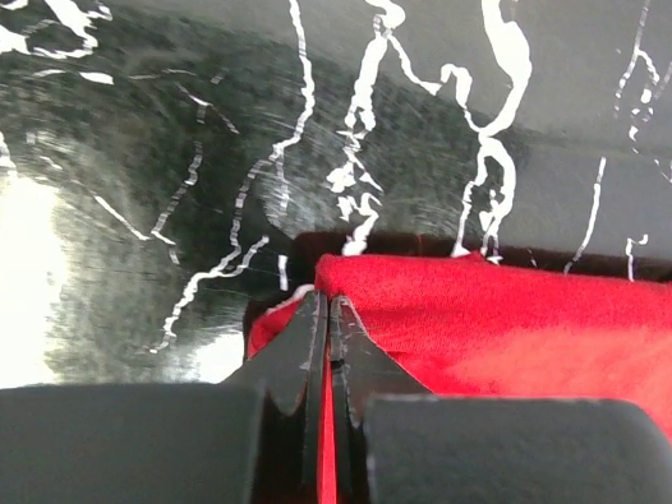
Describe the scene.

A gripper with two dark jaws points at the edge of a piece of red fabric. The fabric lies on a shiny black surface with white, marble-like veins. Bright light reflects off the surface on the left.

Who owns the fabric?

I can't tell from the photo who owns the fabric.

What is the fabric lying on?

The fabric is lying on a glossy black surface with white veins.

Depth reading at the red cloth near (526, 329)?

About 17 cm

